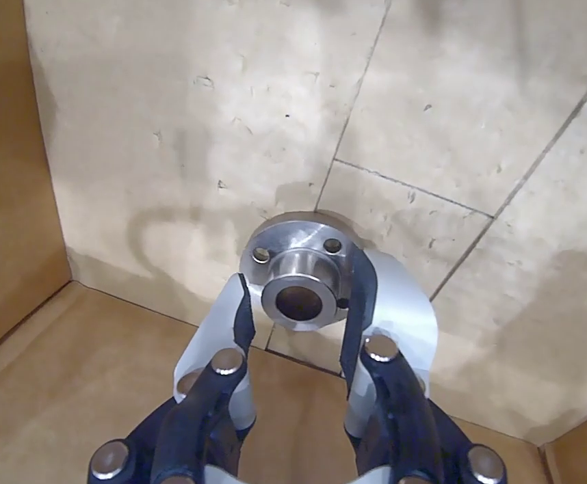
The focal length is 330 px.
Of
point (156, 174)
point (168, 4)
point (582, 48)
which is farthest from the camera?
point (156, 174)

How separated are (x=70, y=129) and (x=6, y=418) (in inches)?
4.65

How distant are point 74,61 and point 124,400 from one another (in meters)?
0.14

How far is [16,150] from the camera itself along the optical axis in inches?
5.25

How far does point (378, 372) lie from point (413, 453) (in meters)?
0.02

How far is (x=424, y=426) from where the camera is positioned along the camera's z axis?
6.7 cm

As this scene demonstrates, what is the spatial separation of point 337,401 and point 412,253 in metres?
0.10

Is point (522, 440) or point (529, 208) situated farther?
point (522, 440)

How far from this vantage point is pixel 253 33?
0.348 ft

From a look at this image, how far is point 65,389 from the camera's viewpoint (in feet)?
0.47

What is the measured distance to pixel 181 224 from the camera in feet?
0.50

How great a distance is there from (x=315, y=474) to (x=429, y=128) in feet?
0.51

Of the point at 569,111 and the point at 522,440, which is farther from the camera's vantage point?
the point at 522,440

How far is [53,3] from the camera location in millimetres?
114

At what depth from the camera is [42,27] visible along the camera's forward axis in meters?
0.12

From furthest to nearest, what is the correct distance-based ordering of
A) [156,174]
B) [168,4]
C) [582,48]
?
[156,174] → [168,4] → [582,48]

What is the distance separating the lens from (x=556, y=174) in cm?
10.4

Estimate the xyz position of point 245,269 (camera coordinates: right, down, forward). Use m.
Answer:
(-0.019, 0.013, 0.131)

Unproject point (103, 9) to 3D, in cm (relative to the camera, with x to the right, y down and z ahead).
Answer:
(-6.3, -7.6, 11.2)

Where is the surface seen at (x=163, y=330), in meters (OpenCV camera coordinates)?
(-0.071, 0.050, 0.182)

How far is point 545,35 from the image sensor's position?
87 mm

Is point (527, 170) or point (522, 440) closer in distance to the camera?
point (527, 170)

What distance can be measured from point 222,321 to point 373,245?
0.219ft
